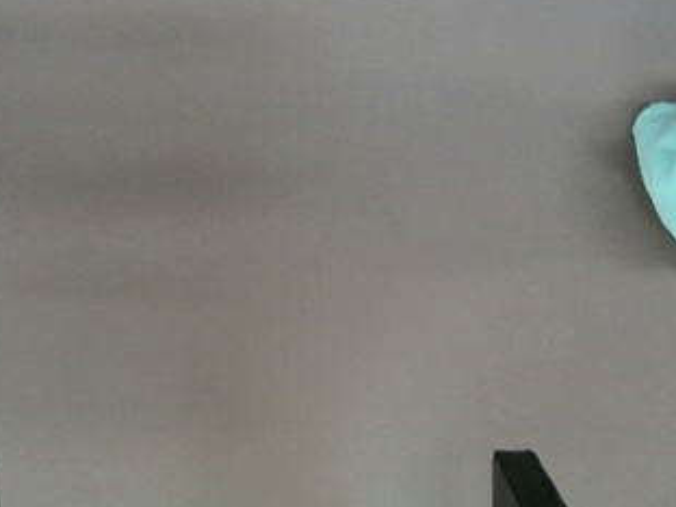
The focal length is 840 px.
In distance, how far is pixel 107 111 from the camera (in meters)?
0.573

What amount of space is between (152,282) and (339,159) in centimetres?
16.9

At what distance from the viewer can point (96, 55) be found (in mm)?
556

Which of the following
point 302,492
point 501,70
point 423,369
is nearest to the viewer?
point 501,70

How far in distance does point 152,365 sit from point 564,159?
1.130 ft

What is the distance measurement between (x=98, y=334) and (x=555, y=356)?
1.145ft

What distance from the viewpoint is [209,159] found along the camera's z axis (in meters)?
0.588

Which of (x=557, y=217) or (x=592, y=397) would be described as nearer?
(x=557, y=217)

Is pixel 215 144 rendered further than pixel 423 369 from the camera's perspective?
No

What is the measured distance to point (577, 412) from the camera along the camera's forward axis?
2.222 ft

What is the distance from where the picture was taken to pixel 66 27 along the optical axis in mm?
548

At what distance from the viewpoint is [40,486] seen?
70.1 centimetres

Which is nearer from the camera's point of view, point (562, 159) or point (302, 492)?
point (562, 159)

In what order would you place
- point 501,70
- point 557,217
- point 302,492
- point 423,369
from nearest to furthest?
point 501,70
point 557,217
point 423,369
point 302,492

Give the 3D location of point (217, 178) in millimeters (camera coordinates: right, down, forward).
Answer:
(-86, -54, 594)

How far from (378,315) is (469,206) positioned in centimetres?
10.8

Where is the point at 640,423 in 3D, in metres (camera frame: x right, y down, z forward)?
(0.236, 0.131, 0.682)

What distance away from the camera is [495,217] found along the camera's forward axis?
1.999 feet

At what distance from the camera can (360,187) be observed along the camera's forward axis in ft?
1.963

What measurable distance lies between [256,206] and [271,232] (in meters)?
0.023

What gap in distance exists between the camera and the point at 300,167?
0.592m

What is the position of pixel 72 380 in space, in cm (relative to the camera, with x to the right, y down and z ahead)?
(-20.8, 9.8, 66.0)

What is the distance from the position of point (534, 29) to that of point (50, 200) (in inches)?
14.17
